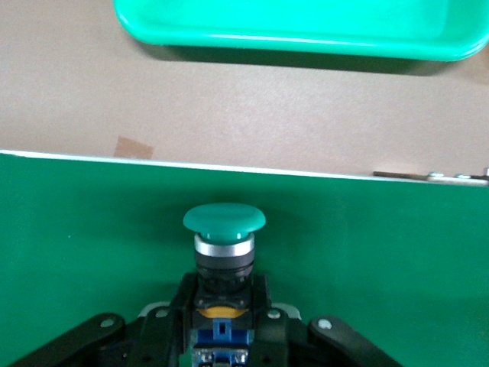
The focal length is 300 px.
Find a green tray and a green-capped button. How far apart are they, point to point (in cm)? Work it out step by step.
Green tray: pixel (423, 30), depth ≈ 21.2 cm
Green-capped button: pixel (223, 223), depth ≈ 13.2 cm
Offset in the image plane ≈ 18.9 cm
Depth offset = 21.2 − 13.2 = 8.0 cm
Straight-line distance = √(offset in the image plane² + depth offset²) = √(18.9² + 8.0²) = 20.5 cm
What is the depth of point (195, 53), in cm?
22.2
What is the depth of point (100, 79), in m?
0.228
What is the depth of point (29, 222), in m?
0.164
